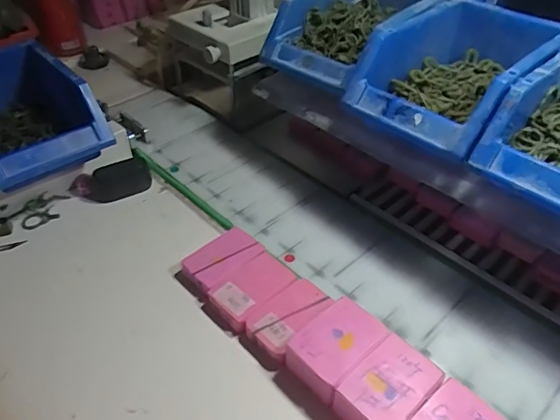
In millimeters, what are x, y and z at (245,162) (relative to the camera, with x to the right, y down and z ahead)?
(-42, -56, 569)

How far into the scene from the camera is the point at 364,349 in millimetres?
355

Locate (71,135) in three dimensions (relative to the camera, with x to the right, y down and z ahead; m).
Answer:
(-0.207, -0.075, 0.473)

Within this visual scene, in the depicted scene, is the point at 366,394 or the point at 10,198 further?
the point at 10,198

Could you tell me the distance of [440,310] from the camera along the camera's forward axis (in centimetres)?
41.4

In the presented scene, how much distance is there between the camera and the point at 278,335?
0.384 meters

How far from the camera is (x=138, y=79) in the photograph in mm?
771

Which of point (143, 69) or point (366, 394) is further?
point (143, 69)

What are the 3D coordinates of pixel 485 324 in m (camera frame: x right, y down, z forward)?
(0.176, 0.098, 0.405)

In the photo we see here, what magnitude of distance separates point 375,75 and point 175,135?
289mm

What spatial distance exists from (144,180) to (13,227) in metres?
0.142

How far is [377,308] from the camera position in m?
0.417

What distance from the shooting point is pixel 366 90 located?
411mm

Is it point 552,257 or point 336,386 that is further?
point 552,257

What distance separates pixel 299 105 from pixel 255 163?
10.6cm

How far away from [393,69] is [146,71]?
1.544 feet

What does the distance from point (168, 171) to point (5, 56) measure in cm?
21.6

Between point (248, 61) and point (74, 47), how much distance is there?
0.392 metres

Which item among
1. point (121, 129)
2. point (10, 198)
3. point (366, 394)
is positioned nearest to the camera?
point (366, 394)

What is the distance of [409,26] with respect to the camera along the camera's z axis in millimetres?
429

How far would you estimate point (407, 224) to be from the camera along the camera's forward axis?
51.2 centimetres

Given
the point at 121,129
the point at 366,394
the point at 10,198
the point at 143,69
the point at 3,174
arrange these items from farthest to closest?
the point at 143,69
the point at 121,129
the point at 10,198
the point at 3,174
the point at 366,394

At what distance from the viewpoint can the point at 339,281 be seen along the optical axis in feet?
1.444
